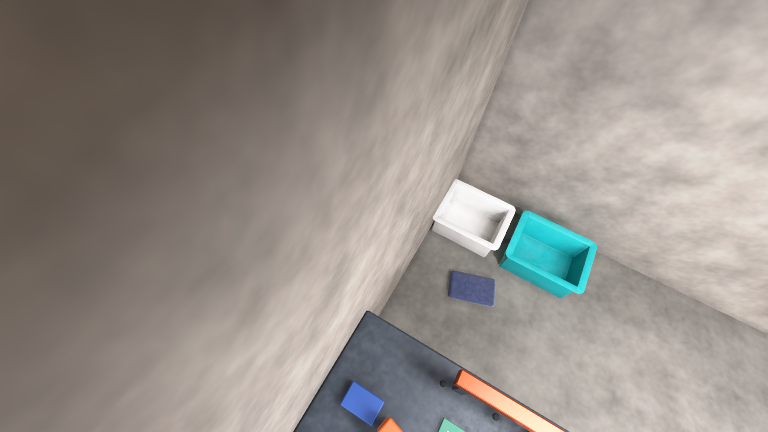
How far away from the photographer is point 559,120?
7.455 ft

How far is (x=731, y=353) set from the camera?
105.77 inches

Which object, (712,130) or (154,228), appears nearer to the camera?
(154,228)

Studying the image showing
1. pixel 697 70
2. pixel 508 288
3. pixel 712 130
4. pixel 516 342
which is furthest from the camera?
pixel 508 288

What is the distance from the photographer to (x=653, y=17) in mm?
1619

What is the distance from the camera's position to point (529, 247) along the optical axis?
3.039 metres

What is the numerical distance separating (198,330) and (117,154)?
0.980ft

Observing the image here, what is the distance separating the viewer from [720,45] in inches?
61.94

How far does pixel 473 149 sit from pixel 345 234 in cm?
226.3

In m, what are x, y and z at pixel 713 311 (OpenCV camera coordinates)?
(2.728, 0.791, 2.843)

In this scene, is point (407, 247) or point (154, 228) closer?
point (154, 228)

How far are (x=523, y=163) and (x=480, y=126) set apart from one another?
456 mm

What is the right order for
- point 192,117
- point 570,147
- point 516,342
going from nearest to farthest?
point 192,117 → point 570,147 → point 516,342

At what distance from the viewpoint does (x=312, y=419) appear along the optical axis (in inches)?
64.30

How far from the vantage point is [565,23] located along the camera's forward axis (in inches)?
71.84

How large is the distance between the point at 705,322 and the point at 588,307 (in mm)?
948

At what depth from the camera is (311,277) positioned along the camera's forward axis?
790 mm

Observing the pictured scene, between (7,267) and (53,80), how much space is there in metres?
0.128

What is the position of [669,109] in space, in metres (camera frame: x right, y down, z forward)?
(1.567, -0.584, 1.884)

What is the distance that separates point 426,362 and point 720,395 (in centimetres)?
246.0

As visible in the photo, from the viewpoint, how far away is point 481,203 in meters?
3.061

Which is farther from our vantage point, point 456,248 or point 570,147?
point 456,248

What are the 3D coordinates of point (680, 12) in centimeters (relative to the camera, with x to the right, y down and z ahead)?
(134.4, -92.3, 155.7)
